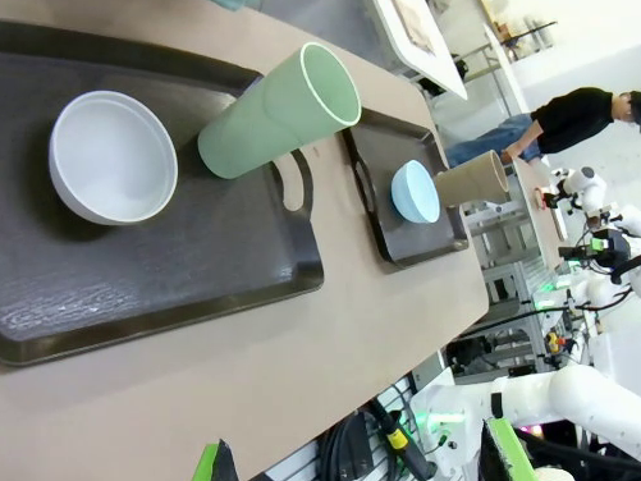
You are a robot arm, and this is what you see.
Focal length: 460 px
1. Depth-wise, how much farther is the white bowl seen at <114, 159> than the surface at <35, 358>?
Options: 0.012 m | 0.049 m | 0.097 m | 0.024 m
0.097 m
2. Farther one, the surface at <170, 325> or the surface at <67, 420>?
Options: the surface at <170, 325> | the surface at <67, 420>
the surface at <170, 325>
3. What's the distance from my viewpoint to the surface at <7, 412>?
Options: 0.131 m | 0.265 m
0.265 m
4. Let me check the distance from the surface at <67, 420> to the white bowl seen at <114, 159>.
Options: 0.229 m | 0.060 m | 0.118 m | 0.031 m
0.229 m
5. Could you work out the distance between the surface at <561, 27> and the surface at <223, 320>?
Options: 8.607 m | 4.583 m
4.583 m
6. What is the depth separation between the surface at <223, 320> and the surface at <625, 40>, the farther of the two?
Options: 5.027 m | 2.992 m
2.992 m
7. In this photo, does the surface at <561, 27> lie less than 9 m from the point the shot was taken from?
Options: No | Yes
Yes
